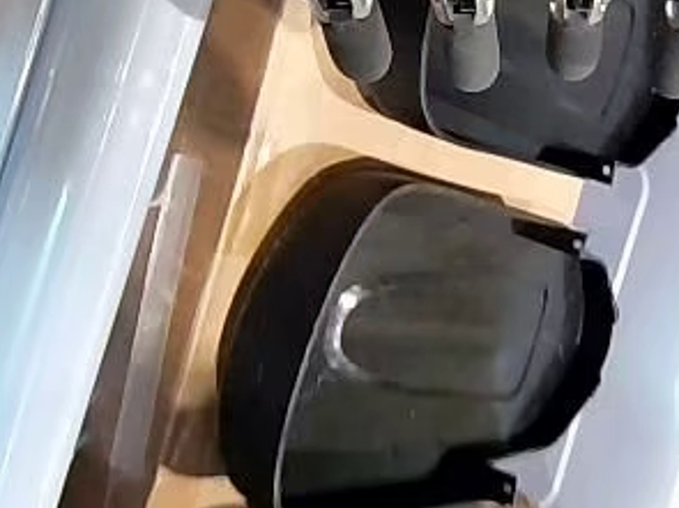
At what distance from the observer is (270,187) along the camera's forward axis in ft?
0.873

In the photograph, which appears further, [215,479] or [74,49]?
[215,479]

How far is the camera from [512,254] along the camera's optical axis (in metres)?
0.352

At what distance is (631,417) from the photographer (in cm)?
43.8

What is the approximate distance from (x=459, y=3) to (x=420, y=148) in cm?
14.3

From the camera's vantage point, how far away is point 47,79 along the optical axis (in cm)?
16.3

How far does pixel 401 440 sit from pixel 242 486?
0.289 ft

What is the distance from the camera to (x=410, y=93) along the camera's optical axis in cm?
25.7

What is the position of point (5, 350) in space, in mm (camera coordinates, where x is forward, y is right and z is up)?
(168, -65, -19)

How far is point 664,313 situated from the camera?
428 millimetres

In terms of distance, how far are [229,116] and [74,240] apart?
10.4 centimetres

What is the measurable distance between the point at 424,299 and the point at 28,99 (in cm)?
19.5

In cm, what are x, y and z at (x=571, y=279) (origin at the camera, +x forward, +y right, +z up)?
(39.2, 13.0, -1.5)

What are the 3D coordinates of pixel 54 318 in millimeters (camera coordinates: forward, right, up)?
(166, -56, -13)

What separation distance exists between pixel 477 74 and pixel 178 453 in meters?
0.177

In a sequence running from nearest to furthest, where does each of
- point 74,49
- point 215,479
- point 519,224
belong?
point 74,49, point 215,479, point 519,224

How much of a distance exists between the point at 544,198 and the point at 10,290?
0.255 metres

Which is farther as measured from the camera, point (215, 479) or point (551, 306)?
point (551, 306)

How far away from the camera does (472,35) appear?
0.544 feet

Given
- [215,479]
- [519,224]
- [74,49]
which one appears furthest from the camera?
[519,224]

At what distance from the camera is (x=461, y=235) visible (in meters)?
0.324

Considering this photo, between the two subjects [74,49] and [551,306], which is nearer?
[74,49]

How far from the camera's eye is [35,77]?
16.5 centimetres
